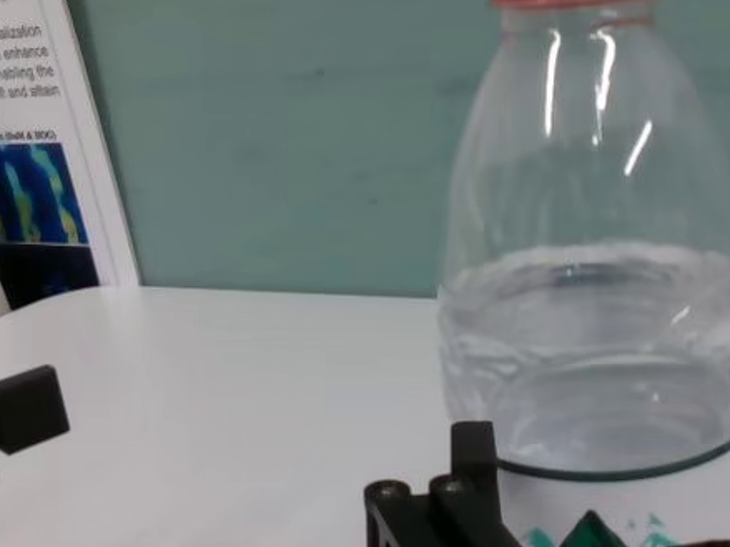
Looking through the camera, pixel (256, 344) is about 67 centimeters away.
Looking at pixel (602, 208) and pixel (153, 182), the camera sits closer to pixel (602, 208).
From where the picture was taken, pixel (524, 288) is about 18 centimeters away.
In camera coordinates, pixel (689, 491) has a depth of 18 centimeters.
The distance between the lens and pixel (506, 162) is 18 centimeters.
